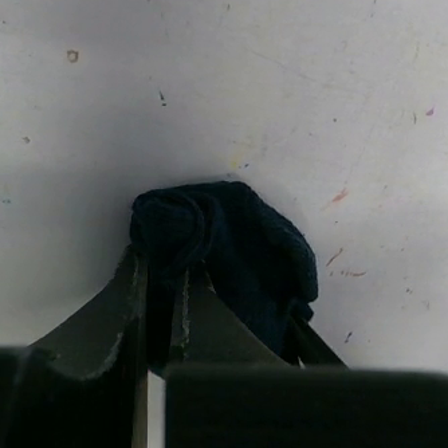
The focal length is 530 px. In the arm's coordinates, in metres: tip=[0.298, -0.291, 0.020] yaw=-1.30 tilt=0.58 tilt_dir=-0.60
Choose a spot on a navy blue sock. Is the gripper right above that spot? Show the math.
Navy blue sock: pixel (236, 252)
Spot straight below the gripper: (155, 240)
Error right in the image ≈ 0.018 m
Error up in the image ≈ -0.001 m
Image right, in the arm's axes = (cos(yaw), sin(yaw)) = (cos(-1.30), sin(-1.30)) = (0.267, -0.964)
Image up, in the arm's axes = (-sin(yaw), cos(yaw)) = (0.964, 0.267)
Move = error right * image right + error up * image up = 0.018 * (0.267, -0.964) + (-0.001) * (0.964, 0.267) = (0.004, -0.018) m
Target = tip + move = (0.298, -0.291) + (0.004, -0.018) = (0.302, -0.309) m
Distance to move = sqrt(0.004^2 + (-0.018)^2) = 0.018 m
Lined up (within 0.02 m)? 0.018 < 0.02, so yes
